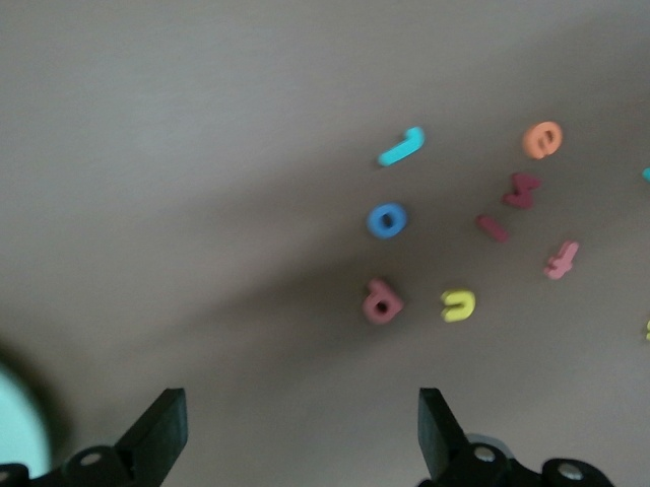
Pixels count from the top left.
Q1. Length of the straight line joining pixel 49,335 and pixel 155,341?
A. 36 millimetres B. 142 millimetres C. 72 millimetres
A1. C. 72 millimetres

Q2. Can you tell how far pixel 49,335 is from the camera?
A. 170 millimetres B. 276 millimetres
A2. B. 276 millimetres

Q3. Estimate the distance from the camera to pixel 452,397.
A. 346 millimetres B. 215 millimetres C. 133 millimetres D. 557 millimetres
A3. A. 346 millimetres

Q4. Is the separation between pixel 155,341 and the camera under 630 millimetres?
A. No B. Yes
A4. B. Yes

Q5. Quick one: depth of pixel 418,131?
A. 412 millimetres B. 281 millimetres
A5. B. 281 millimetres

Q6. Would you say pixel 382,406 is behind pixel 51,339, depth-wise, from the camera's view?
A. No B. Yes
A6. B. Yes

Q7. Pixel 489,241 — depth?
A. 314 millimetres B. 220 millimetres
A7. A. 314 millimetres

